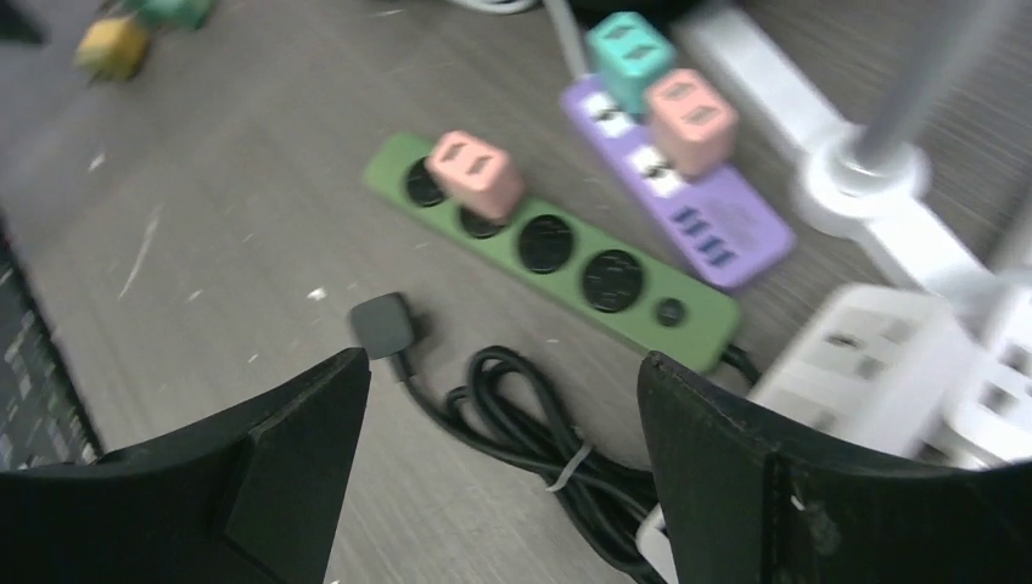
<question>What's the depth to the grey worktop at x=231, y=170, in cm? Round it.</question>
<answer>42 cm</answer>
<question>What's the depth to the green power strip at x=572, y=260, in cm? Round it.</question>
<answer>30 cm</answer>
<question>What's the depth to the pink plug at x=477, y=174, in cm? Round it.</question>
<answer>27 cm</answer>
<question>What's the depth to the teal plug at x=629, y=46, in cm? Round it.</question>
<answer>27 cm</answer>
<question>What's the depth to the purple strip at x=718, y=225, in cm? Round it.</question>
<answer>28 cm</answer>
